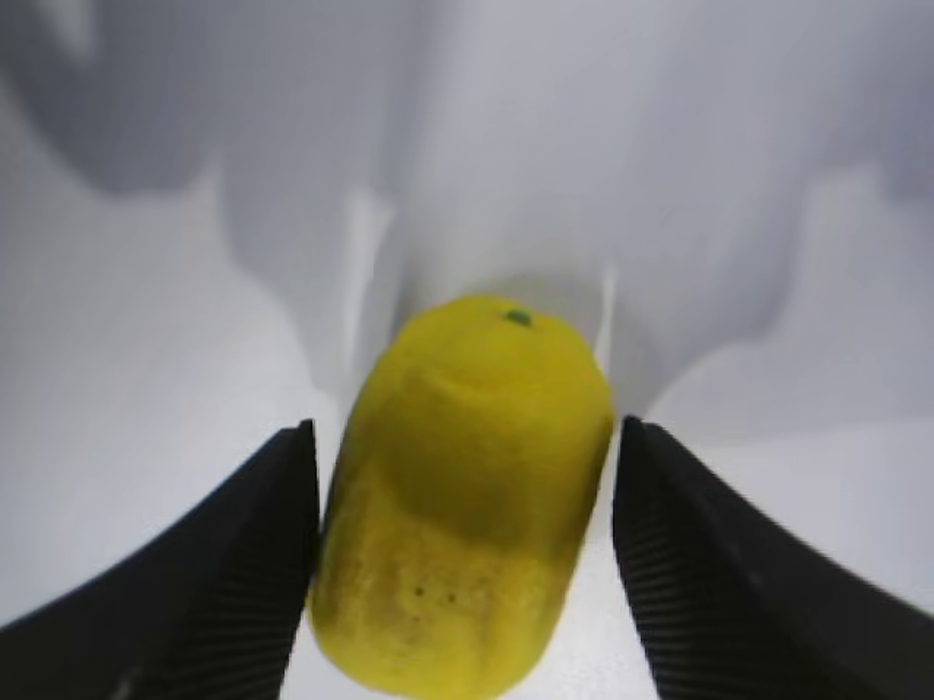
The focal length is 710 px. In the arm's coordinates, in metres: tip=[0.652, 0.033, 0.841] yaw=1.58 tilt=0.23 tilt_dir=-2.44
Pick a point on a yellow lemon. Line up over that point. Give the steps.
Yellow lemon: at (460, 498)
Where the gripper would land: (463, 473)
Offset right in the image ≈ 0.001 m
Offset up in the image ≈ 0.003 m
Image right, in the arm's axes = (cos(yaw), sin(yaw)) = (cos(1.58), sin(1.58)) = (-0.009, 1.000)
Image up, in the arm's axes = (-sin(yaw), cos(yaw)) = (-1.000, -0.009)
Move = offset right * image right + offset up * image up = 0.001 * (-0.009, 1.000) + 0.003 * (-1.000, -0.009) = (-0.003, 0.001) m
Goal = tip + move = (0.652, 0.033) + (-0.003, 0.001) = (0.649, 0.034) m
Length of the move = sqrt((-0.003)^2 + 0.001^2) = 0.003 m
Already lined up (within 0.02 m)? 0.003 < 0.02, so yes
